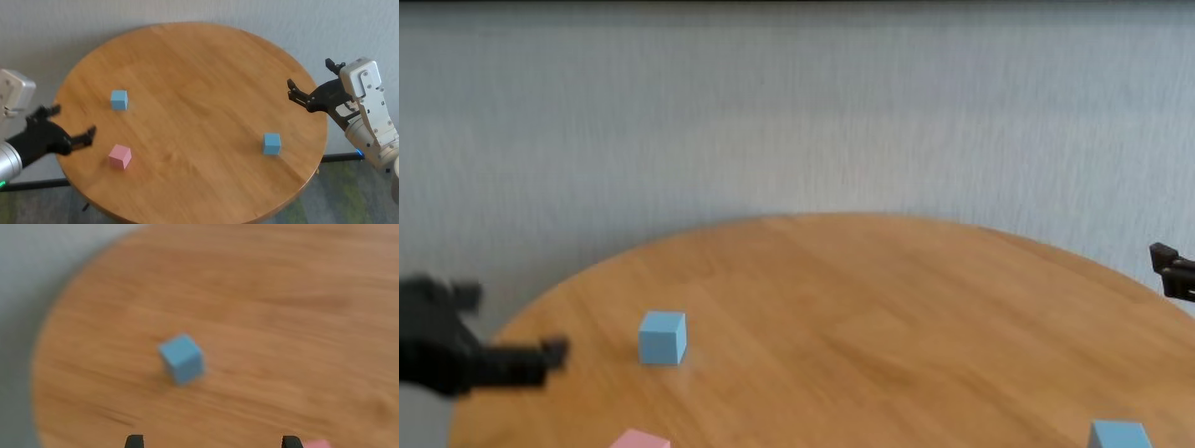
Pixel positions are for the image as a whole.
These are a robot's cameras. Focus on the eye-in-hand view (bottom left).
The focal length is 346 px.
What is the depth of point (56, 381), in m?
0.351
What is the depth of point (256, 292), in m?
0.404
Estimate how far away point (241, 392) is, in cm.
31.2
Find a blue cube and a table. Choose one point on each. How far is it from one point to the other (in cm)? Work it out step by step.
Blue cube: at (180, 358), depth ≈ 30.7 cm
Table: at (336, 301), depth ≈ 37.6 cm
Difference in the image plane ≈ 17.9 cm
Depth difference = 37.6 − 30.7 = 6.9 cm
Straight-line distance = √(difference in the image plane² + depth difference²) = √(17.9² + 6.9²) = 19.2 cm
